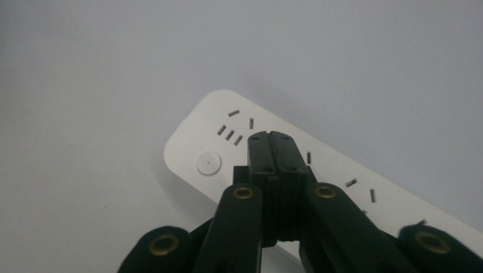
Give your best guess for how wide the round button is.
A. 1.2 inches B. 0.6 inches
B. 0.6 inches
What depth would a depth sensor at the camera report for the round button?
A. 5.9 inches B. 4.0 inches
A. 5.9 inches
